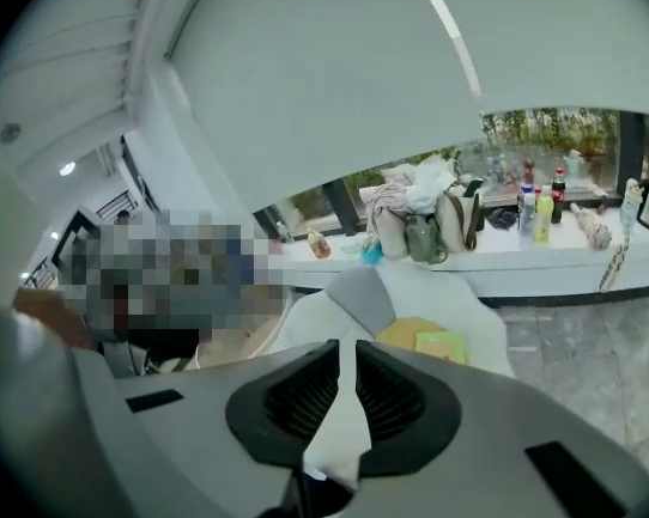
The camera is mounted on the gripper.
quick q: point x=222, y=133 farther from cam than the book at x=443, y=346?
yes
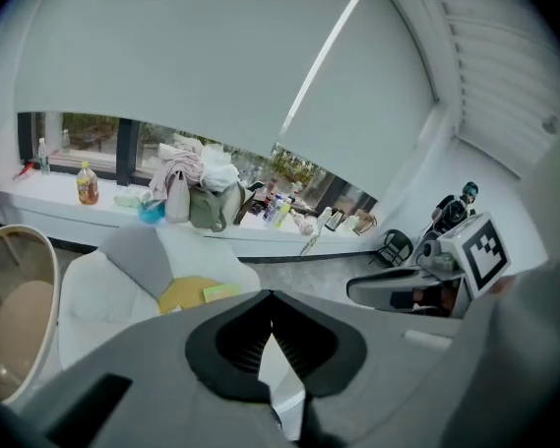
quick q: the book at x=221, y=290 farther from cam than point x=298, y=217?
no
